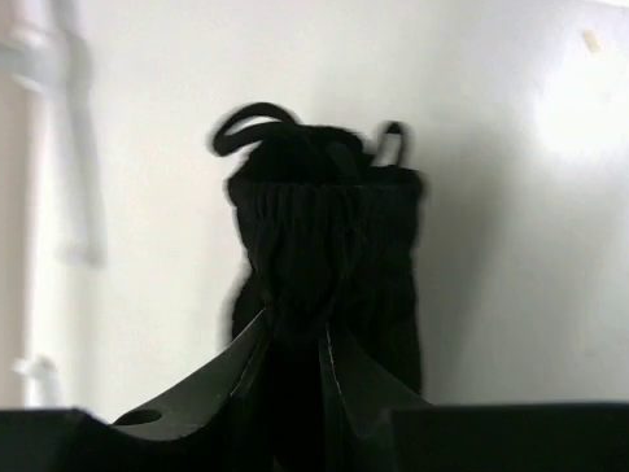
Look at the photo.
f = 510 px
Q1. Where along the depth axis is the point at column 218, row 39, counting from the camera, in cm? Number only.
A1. 39.8

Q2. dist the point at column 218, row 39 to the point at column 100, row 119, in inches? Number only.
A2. 6.5

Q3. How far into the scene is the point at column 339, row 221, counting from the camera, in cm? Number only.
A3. 15.0

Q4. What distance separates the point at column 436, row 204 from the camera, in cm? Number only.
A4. 28.9

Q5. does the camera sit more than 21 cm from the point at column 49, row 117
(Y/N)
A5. Y

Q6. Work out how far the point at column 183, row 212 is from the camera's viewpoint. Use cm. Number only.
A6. 43.8

